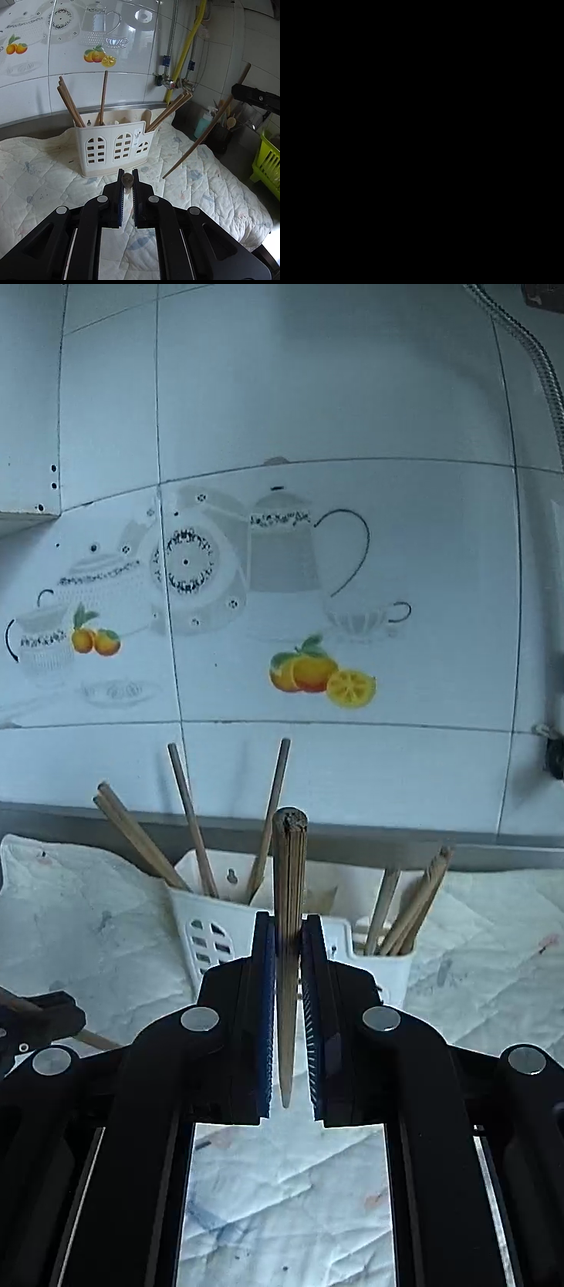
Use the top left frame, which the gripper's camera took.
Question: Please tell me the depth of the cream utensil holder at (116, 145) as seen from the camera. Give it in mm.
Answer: I'd estimate 284mm.

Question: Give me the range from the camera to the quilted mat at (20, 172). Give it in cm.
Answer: Maybe 24.0cm.

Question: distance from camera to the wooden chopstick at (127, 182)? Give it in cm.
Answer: It's roughly 10.8cm from the lens.

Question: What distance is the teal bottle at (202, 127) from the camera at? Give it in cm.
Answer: The depth is 54.8cm.

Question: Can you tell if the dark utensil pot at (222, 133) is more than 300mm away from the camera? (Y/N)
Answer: Y

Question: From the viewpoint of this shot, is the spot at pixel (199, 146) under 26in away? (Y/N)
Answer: Y

